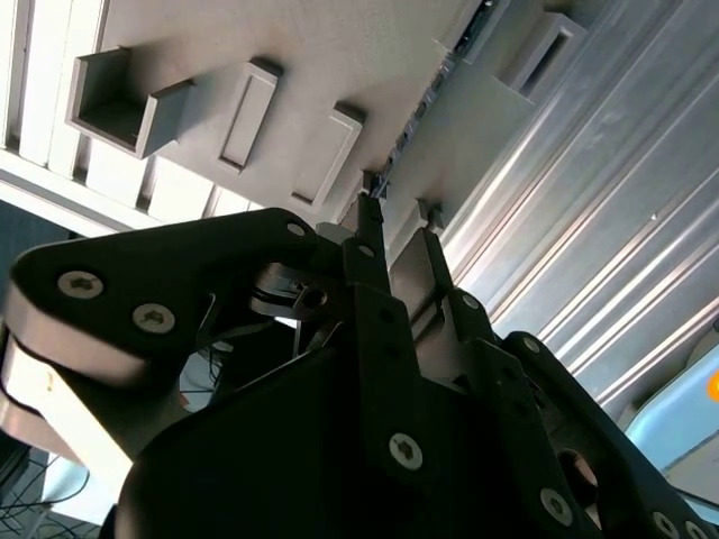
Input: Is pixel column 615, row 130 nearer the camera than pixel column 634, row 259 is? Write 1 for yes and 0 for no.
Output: 1
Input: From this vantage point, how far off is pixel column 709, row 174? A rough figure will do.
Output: ~24 cm.
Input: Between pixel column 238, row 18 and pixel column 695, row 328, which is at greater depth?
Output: Pixel column 695, row 328.
